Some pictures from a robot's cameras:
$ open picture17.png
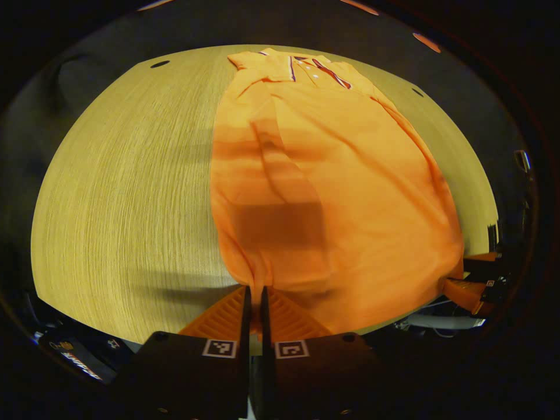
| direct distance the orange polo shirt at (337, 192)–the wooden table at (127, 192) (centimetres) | 20.3 |
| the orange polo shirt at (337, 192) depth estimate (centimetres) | 16.1 |
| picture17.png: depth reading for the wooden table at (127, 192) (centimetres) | 13.9 |
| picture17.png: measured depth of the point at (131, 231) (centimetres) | 12.7 |
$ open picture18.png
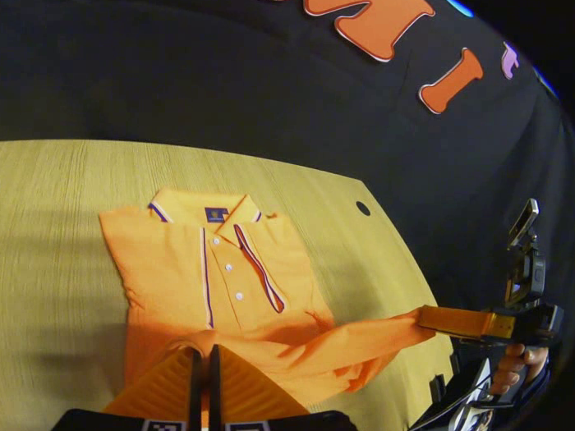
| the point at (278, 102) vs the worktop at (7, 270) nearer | worktop at (7, 270) |
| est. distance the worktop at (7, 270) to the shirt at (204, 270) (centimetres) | 25.7 |
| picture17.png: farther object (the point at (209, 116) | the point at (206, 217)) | point at (209, 116) |
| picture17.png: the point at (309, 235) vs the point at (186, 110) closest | point at (309, 235) |
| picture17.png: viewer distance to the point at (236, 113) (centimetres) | 18.5 |
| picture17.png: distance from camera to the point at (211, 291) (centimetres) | 12.4 |
